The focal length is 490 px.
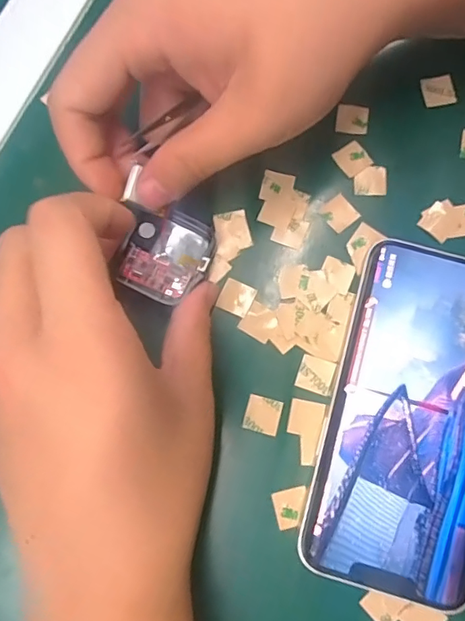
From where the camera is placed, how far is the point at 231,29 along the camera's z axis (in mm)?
164

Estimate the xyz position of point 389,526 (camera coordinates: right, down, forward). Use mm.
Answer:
(63, 87, 197)

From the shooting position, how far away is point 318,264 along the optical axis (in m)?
0.228

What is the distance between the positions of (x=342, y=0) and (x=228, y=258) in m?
0.110

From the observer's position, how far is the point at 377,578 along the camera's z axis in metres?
0.192

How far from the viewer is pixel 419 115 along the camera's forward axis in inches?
9.57

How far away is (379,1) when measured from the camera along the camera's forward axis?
16.7 cm

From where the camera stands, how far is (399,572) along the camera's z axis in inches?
7.57

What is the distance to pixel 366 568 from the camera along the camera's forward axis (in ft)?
0.634

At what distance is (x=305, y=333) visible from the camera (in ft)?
0.722

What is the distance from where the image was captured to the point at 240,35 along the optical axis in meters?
0.165

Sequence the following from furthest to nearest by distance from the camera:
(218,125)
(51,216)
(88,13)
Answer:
(88,13), (218,125), (51,216)

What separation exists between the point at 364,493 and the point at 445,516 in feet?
0.108

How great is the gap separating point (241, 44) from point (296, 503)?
0.179 meters

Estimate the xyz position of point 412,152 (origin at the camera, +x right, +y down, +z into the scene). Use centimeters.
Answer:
(8.9, -7.8, 23.9)

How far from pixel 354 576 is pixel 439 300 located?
120 mm

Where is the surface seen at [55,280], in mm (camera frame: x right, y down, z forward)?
(-53, -9, 145)

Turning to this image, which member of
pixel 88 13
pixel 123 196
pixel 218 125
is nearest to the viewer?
pixel 218 125

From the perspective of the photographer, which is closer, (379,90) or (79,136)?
(79,136)

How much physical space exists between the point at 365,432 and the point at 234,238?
10.5cm

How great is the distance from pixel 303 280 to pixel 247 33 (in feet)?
0.341

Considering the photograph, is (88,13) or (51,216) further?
(88,13)

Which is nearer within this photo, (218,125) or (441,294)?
(218,125)
